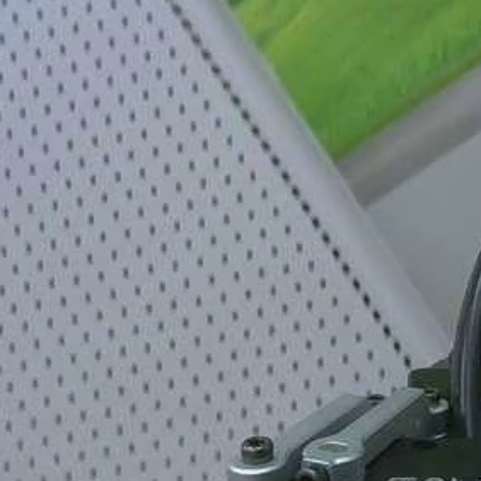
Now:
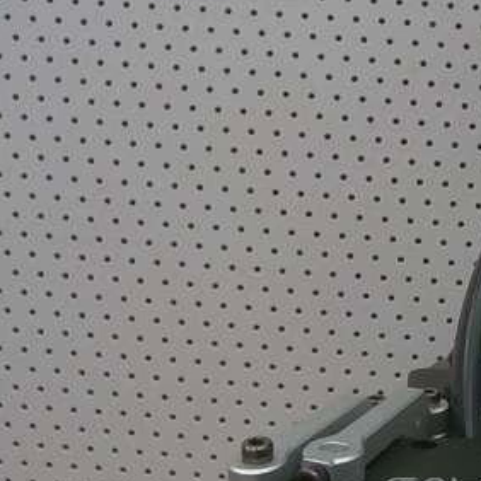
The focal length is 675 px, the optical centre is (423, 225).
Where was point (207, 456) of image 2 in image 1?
out of view
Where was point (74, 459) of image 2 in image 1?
out of view
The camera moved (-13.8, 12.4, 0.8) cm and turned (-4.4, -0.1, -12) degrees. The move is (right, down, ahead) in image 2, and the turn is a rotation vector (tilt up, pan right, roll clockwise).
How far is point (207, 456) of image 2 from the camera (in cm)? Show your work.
In image 1: out of view, so can't triangulate
Estimated depth ~ 49.3 cm
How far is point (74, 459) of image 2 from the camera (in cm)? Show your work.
In image 1: out of view, so can't triangulate
Estimated depth ~ 49.3 cm
